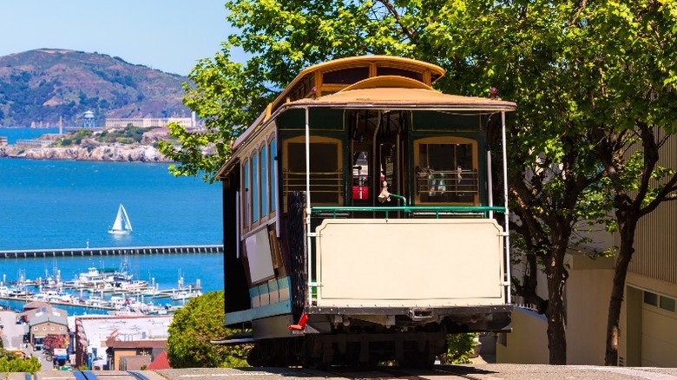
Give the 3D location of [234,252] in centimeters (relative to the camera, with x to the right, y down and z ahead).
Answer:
(-178, 106, 2092)

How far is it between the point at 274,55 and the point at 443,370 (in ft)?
47.3

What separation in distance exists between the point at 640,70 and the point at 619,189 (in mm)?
3835

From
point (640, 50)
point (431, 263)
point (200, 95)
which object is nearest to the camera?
point (431, 263)

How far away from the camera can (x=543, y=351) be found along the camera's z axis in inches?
1415

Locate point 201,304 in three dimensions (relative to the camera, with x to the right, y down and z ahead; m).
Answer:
(-3.74, 3.15, 33.41)

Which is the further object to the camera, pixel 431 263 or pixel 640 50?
pixel 640 50

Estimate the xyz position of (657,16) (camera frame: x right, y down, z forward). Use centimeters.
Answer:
(480, -261, 1839)

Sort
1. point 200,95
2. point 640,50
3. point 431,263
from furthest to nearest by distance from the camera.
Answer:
point 200,95 > point 640,50 > point 431,263

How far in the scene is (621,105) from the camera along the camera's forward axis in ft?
65.9

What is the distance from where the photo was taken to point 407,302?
14.4 meters

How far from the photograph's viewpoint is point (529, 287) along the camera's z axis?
91.7 ft

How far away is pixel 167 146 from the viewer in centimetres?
3172

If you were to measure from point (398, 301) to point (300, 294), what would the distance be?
120cm

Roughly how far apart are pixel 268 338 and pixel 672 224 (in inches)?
464

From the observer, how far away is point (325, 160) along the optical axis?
613 inches

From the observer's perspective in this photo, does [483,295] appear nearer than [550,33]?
Yes

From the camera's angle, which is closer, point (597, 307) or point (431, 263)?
point (431, 263)

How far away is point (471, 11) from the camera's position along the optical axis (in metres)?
22.0

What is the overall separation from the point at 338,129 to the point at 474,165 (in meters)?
1.79

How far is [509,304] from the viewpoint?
582 inches

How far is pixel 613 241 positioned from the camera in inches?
1240

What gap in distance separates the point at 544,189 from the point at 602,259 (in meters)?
5.14
